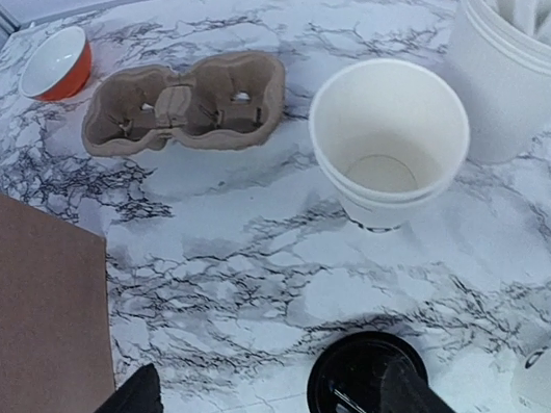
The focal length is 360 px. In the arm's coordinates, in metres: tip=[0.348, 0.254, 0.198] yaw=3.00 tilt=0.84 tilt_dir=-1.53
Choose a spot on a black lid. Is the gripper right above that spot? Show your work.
Black lid: at (346, 375)
Going straight down, the gripper lands at: (319, 351)
Gap right in the picture ≈ 0.022 m
Gap up in the picture ≈ -0.019 m
Picture right, in the arm's axes = (cos(yaw), sin(yaw)) = (cos(3.00), sin(3.00)) = (-0.990, 0.141)
Picture up, in the arm's axes = (-sin(yaw), cos(yaw)) = (-0.141, -0.990)
Move = gap right × picture right + gap up × picture up = 0.022 × (-0.990, 0.141) + (-0.019) × (-0.141, -0.990) = (-0.019, 0.022) m
New position = tip + move = (0.348, 0.254) + (-0.019, 0.022) = (0.329, 0.276) m
Distance to move = √((-0.019)² + 0.022²) = 0.029 m
Lined up (within 0.02 m)? 0.029 ≥ 0.02, so no
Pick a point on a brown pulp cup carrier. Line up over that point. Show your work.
Brown pulp cup carrier: at (225, 106)
Going straight down, the gripper lands at: (319, 351)
Gap right in the picture ≈ -0.080 m
Gap up in the picture ≈ 0.235 m
Picture right, in the arm's axes = (cos(yaw), sin(yaw)) = (cos(3.00), sin(3.00)) = (-0.990, 0.141)
Picture up, in the arm's axes = (-sin(yaw), cos(yaw)) = (-0.141, -0.990)
Move = gap right × picture right + gap up × picture up = -0.080 × (-0.990, 0.141) + 0.235 × (-0.141, -0.990) = (0.046, -0.244) m
New position = tip + move = (0.348, 0.254) + (0.046, -0.244) = (0.394, 0.010) m
Distance to move = √(0.046² + (-0.244)²) = 0.248 m
Lined up already (within 0.02 m)? 0.248 ≥ 0.02, so no
